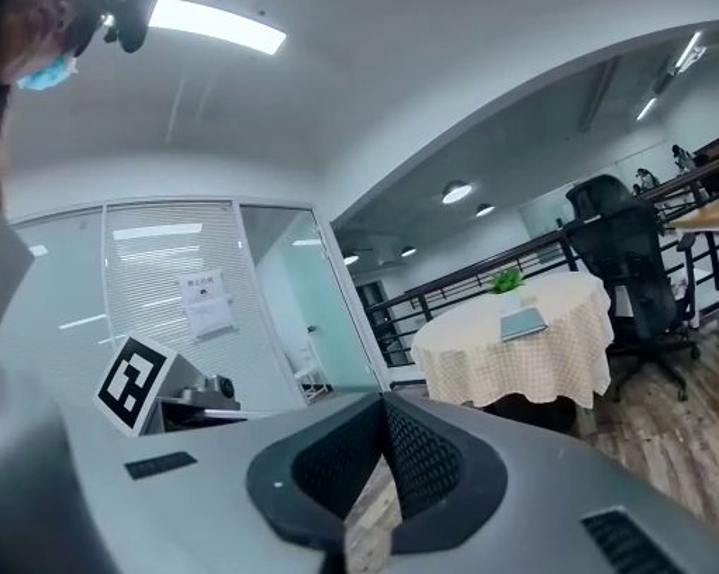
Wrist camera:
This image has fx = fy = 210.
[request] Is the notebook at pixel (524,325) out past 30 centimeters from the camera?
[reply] yep
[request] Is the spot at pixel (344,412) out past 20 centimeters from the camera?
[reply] nope
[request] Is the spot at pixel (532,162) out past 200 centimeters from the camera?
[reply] yep
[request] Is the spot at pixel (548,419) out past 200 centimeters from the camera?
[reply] nope
